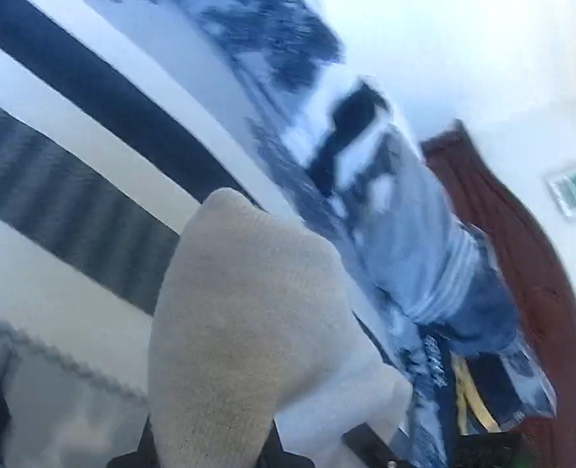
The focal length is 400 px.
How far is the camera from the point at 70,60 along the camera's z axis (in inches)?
13.68

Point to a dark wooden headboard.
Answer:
[561,338]

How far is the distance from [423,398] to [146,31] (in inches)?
39.84

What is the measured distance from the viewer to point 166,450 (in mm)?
95

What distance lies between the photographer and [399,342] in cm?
100.2

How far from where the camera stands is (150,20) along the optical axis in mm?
521

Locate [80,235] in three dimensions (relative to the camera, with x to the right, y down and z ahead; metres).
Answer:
(-0.158, -0.003, 0.279)

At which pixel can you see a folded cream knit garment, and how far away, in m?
(235, 338), 0.122 m

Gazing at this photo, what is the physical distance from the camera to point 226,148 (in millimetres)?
553

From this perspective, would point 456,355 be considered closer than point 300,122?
No

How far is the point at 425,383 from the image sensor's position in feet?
3.197

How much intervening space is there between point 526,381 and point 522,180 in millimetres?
1118

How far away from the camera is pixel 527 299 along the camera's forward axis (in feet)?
4.814

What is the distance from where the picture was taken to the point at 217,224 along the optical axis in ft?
0.479

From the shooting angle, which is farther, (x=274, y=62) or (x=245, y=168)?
(x=274, y=62)

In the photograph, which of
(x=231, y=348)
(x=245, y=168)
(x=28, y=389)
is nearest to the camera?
(x=231, y=348)

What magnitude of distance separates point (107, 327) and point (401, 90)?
6.095ft

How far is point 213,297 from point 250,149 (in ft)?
1.724

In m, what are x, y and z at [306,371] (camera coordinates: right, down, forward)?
(0.007, 0.047, 0.134)
